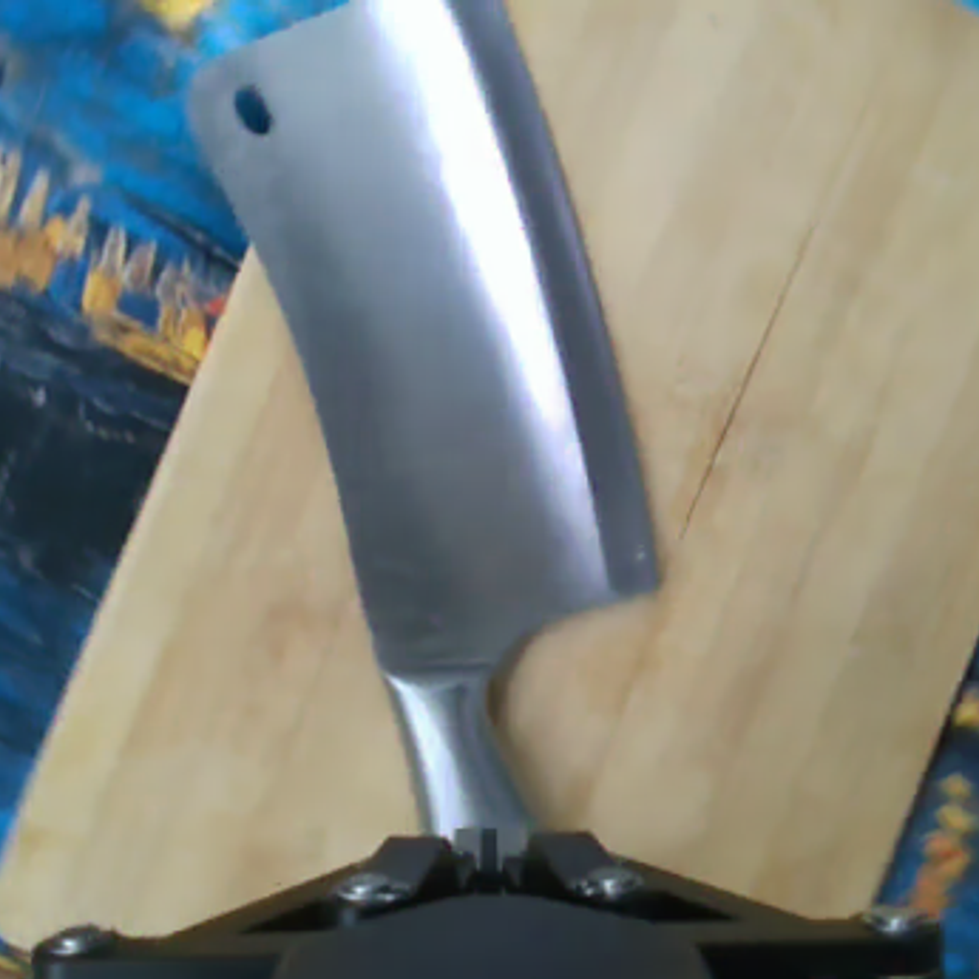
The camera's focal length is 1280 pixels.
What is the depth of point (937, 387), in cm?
36.9
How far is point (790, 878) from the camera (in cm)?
37.3
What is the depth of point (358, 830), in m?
0.35
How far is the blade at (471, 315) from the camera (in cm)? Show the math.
Real span ≈ 7.9 cm
Edges: (306, 373), (588, 275)
Span in the image = √((588 − 306)² + (373 − 275)²) = 299 px
Distance = focal length × real span ÷ span in the image = 1280 × 7.9 ÷ 299 = 33.8 cm
